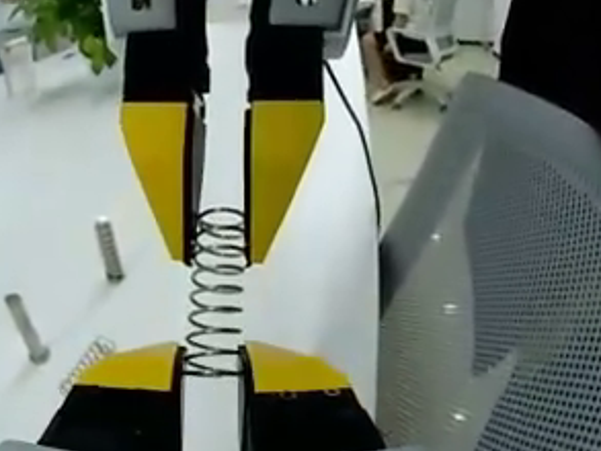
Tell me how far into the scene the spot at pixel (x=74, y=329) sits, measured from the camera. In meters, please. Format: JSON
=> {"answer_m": 0.288}
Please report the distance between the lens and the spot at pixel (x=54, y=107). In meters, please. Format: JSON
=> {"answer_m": 0.779}
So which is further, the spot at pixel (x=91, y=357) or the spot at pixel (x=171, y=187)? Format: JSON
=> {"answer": "spot at pixel (x=91, y=357)"}
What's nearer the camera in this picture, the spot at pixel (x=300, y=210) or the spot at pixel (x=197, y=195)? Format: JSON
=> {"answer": "spot at pixel (x=197, y=195)"}
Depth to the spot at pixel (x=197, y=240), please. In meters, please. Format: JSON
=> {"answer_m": 0.134}
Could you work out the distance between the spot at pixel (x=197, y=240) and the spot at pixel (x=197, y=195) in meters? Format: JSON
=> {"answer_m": 0.015}
